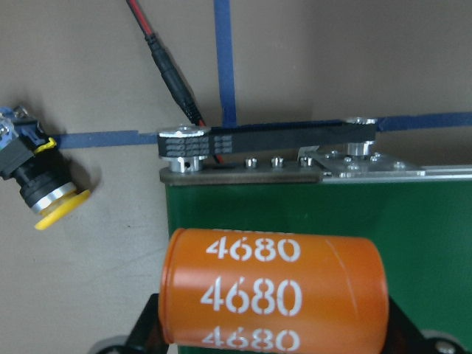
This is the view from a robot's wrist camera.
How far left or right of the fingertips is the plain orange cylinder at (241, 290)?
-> Left 11 mm
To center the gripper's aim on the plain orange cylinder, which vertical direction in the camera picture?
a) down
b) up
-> b)
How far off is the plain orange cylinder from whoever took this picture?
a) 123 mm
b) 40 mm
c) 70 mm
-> a)
